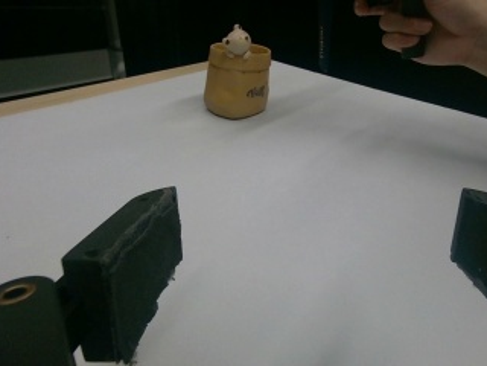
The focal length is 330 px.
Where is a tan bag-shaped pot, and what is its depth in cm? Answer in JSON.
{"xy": [236, 87], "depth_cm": 39.0}
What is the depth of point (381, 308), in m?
0.205
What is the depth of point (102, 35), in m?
1.637
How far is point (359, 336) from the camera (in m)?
0.188
